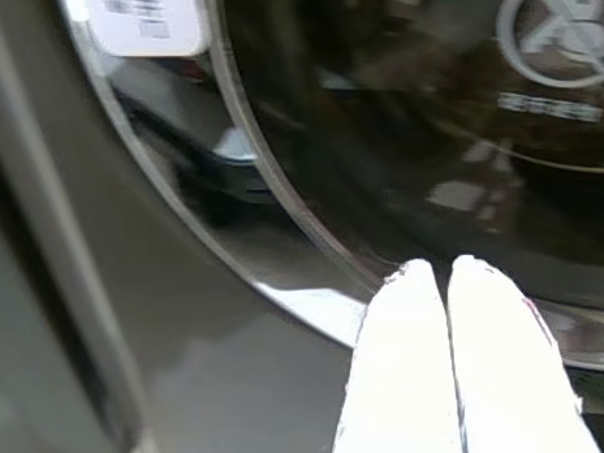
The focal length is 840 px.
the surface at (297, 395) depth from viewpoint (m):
0.552
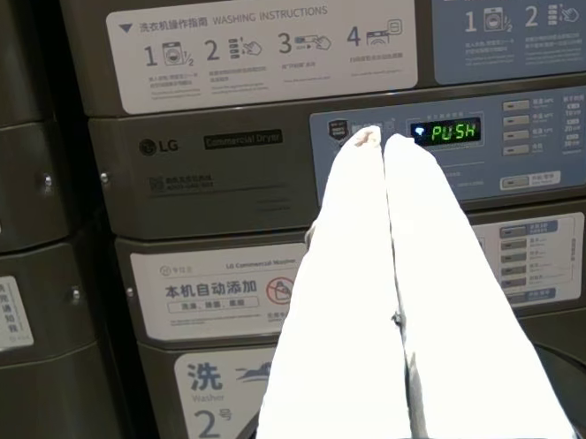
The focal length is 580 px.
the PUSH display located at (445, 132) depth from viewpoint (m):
0.552
